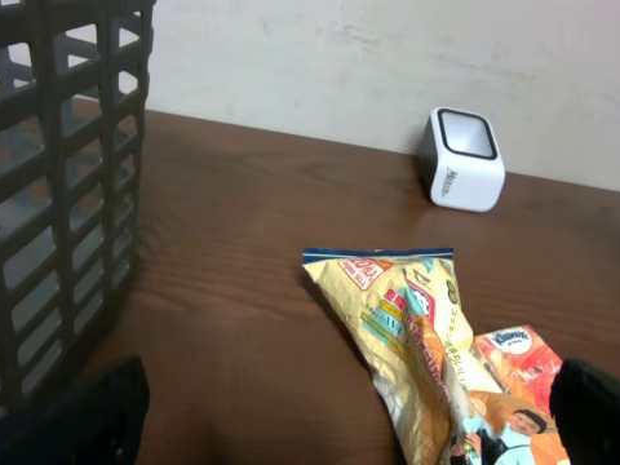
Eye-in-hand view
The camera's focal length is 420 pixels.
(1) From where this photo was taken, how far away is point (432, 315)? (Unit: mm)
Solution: 278 millimetres
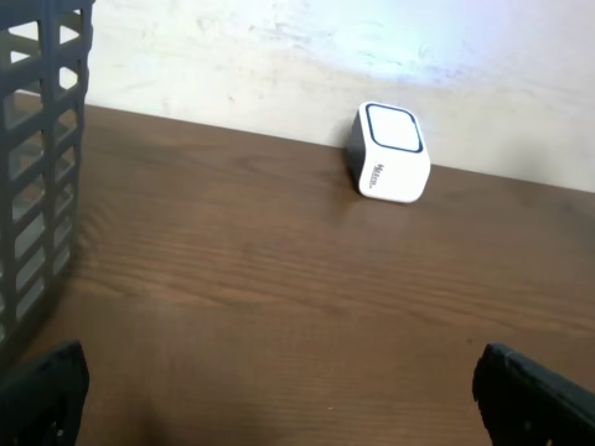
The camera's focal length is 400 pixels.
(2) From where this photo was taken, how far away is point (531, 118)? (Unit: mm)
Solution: 649 millimetres
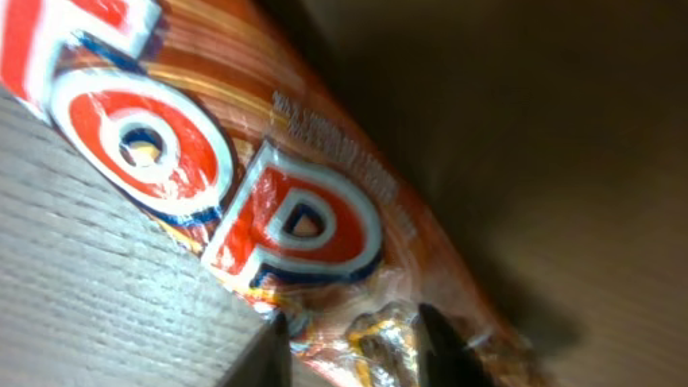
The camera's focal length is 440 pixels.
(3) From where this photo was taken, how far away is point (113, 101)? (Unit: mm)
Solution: 75 millimetres
